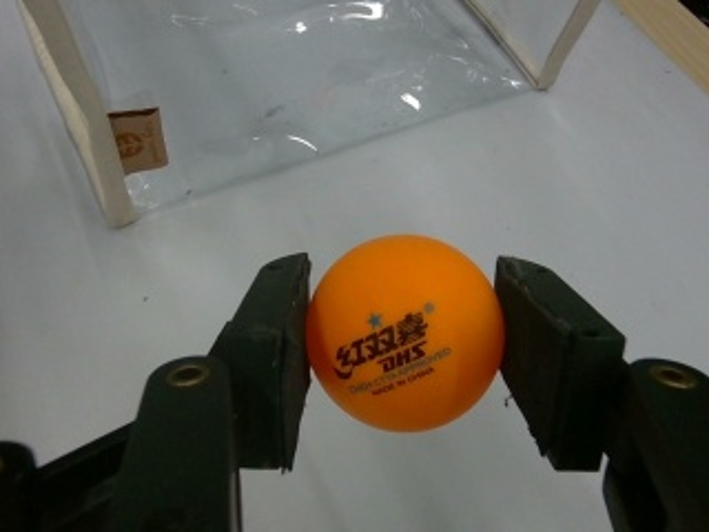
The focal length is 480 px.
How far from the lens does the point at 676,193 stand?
261mm

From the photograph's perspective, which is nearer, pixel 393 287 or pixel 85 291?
pixel 393 287

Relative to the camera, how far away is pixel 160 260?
0.670 ft

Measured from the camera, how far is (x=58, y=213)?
0.682ft

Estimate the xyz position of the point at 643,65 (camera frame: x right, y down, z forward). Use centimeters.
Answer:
(19.0, -13.2, 31.0)

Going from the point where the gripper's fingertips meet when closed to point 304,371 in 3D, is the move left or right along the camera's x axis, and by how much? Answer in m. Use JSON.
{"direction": "left", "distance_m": 0.019}

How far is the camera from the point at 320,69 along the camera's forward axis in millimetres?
267

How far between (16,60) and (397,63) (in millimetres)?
198

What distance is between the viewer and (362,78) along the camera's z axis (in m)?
0.268

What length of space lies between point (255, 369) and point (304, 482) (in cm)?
12.1

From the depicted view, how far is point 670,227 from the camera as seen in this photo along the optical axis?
0.819 ft

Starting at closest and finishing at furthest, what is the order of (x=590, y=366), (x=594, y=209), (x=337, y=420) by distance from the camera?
(x=590, y=366), (x=337, y=420), (x=594, y=209)

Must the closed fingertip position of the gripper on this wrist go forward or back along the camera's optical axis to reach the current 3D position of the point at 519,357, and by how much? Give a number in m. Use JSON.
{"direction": "back", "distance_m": 0.030}

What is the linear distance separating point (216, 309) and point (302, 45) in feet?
0.539

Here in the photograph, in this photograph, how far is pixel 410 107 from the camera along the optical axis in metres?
0.264

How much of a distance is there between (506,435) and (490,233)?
0.094 meters

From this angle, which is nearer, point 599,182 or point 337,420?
point 337,420

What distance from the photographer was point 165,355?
0.187 metres

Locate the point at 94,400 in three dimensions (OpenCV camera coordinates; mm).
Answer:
(-95, 49, 177)

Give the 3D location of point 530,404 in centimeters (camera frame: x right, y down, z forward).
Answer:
(2.9, 2.3, 7.9)

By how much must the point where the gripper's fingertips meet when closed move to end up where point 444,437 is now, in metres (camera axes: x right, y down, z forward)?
(0.024, 0.060, 0.074)

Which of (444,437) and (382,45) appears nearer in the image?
(444,437)

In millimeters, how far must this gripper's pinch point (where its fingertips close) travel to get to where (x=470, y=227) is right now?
132

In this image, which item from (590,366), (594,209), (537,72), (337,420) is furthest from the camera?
(537,72)

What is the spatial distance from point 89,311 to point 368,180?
135 millimetres

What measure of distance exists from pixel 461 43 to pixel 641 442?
0.935 ft

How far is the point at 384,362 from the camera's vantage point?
0.230 ft
